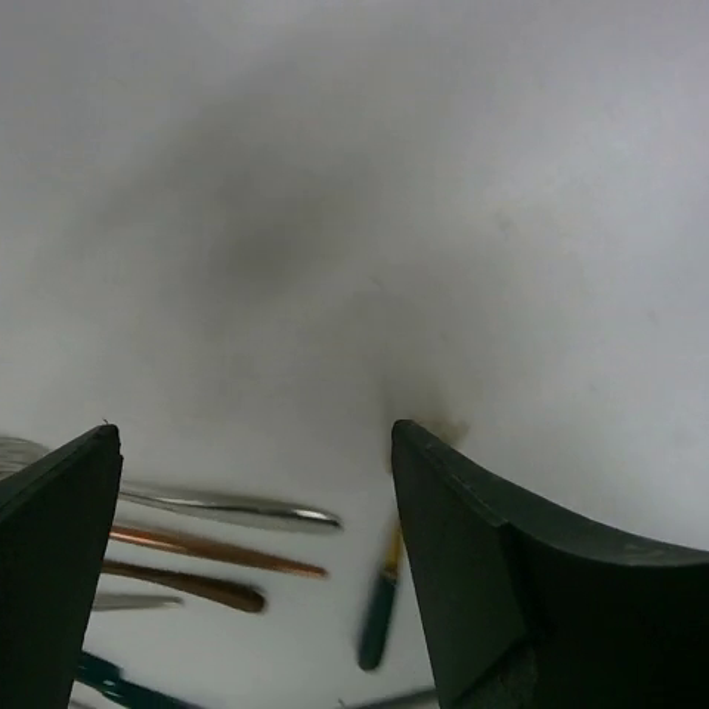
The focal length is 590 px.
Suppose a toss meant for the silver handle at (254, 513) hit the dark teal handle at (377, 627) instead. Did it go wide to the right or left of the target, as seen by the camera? right
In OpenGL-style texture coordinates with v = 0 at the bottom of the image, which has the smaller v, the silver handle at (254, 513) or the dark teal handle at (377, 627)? the dark teal handle
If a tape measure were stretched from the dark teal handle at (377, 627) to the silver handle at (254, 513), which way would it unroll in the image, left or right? left
